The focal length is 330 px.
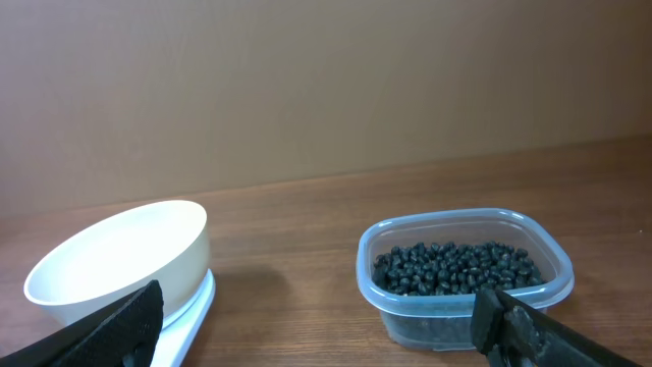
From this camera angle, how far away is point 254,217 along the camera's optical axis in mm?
547

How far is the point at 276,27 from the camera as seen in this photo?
53.5 cm

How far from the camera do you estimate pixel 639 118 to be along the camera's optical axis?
548 mm

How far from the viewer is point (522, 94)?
0.55 meters

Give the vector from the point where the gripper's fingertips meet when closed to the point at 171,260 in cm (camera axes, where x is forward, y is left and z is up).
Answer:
(19.4, 13.3, -3.4)

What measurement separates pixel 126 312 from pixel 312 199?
0.49 meters

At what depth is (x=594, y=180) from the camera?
0.46 meters

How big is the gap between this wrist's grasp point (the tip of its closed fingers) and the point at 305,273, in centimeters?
31.3

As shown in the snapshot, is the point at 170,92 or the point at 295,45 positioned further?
the point at 170,92

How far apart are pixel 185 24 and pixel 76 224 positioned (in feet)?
1.46

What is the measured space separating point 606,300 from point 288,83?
1.650 feet

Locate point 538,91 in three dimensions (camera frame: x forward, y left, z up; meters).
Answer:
(0.543, -0.358, 0.151)

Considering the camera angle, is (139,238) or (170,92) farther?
(170,92)

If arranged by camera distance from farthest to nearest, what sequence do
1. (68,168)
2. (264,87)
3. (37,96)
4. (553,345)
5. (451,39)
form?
(68,168)
(37,96)
(264,87)
(451,39)
(553,345)

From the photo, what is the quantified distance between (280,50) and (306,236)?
0.31 meters

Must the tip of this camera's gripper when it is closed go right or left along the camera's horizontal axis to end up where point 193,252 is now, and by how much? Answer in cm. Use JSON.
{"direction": "left", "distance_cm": 12.4}

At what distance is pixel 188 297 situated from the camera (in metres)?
0.33

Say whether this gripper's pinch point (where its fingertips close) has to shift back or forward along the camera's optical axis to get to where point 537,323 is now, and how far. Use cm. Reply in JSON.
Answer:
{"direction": "back", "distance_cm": 2.3}

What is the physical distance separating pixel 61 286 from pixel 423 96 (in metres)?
0.56

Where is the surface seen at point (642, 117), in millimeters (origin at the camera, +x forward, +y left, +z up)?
(547, -533, 108)

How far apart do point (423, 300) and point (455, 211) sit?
121mm

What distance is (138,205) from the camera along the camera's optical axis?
0.69 m

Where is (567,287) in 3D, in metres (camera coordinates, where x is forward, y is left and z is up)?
(0.228, -0.171, -0.073)

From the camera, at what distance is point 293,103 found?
58.9 centimetres

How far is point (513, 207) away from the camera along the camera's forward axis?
0.44 metres

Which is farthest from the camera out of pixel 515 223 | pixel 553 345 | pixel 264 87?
pixel 264 87
